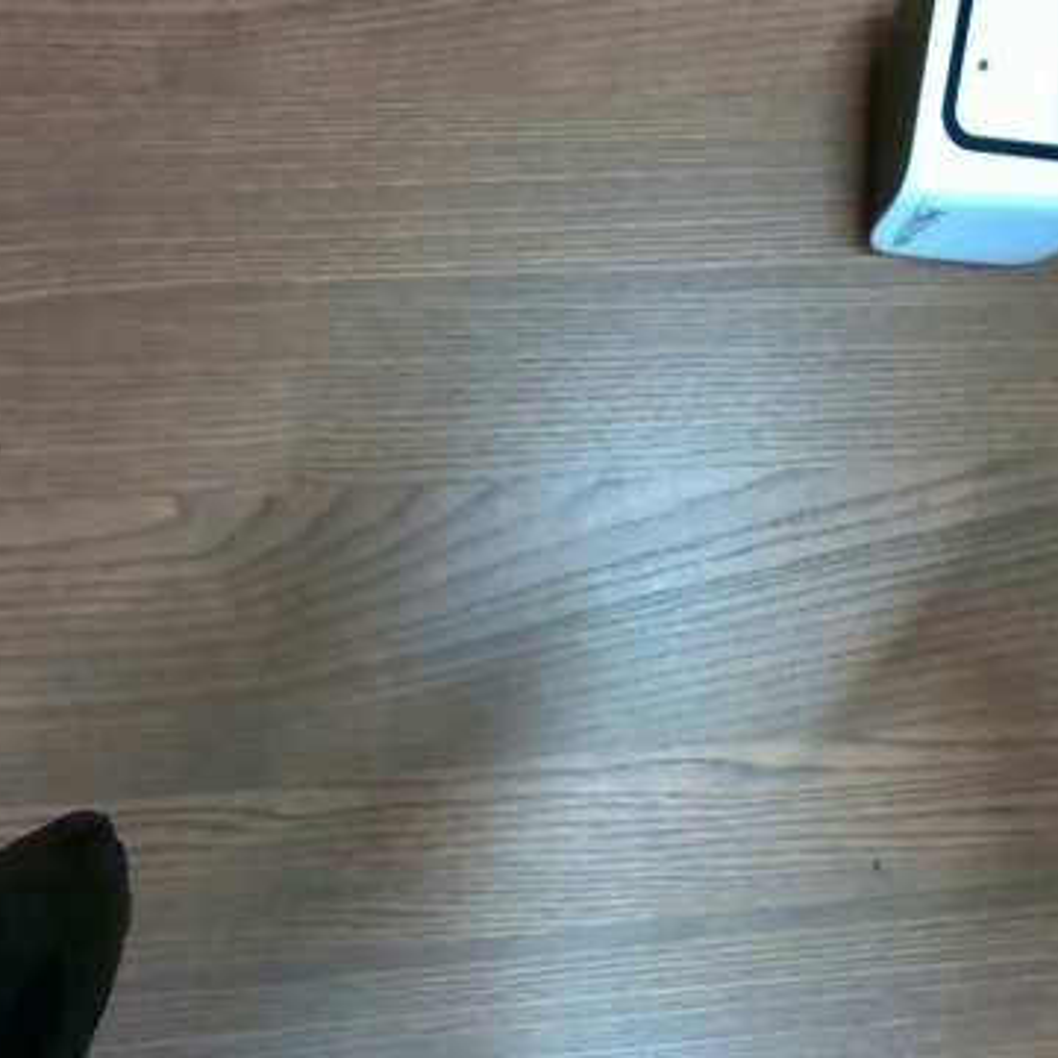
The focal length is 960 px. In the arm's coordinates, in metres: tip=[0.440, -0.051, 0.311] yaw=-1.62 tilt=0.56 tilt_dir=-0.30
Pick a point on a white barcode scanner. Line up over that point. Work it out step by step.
White barcode scanner: pixel (1006, 74)
Where the gripper would land: (503, 670)
Error right in the image ≈ 0.192 m
Error up in the image ≈ 0.238 m
Image right, in the arm's axes = (cos(yaw), sin(yaw)) = (cos(-1.62), sin(-1.62)) = (-0.049, -0.999)
Image up, in the arm's axes = (-sin(yaw), cos(yaw)) = (0.999, -0.049)
Move = error right * image right + error up * image up = 0.192 * (-0.049, -0.999) + 0.238 * (0.999, -0.049) = (0.228, -0.203) m
Target = tip + move = (0.440, -0.051) + (0.228, -0.203) = (0.668, -0.254) m
Length of the move = sqrt(0.228^2 + (-0.203)^2) = 0.305 m
Lined up to begin with (within 0.02 m)? 0.305 >= 0.02, so no
